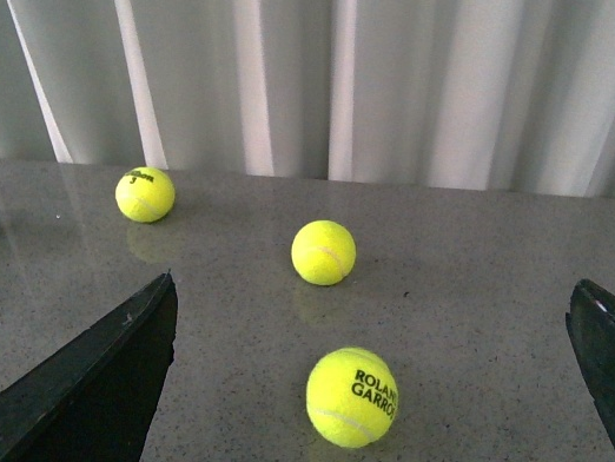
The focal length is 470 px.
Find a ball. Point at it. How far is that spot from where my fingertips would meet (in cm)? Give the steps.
Where the fingertips would meet: pixel (363, 290), depth ≈ 10.0 cm
Ball: pixel (351, 390), depth ≈ 31.9 cm
Ahead = object depth - fingertip depth = 31.9 - 10.0 = 21.9 cm
Right of the fingertips ≈ 0.9 cm
Down from the fingertips ≈ 11.8 cm
Distance = √(ahead² + right² + down²) = √(21.9² + 0.9² + 11.8²) = 24.9 cm
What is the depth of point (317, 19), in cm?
61.4
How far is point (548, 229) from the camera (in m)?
0.605
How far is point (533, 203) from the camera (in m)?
0.659
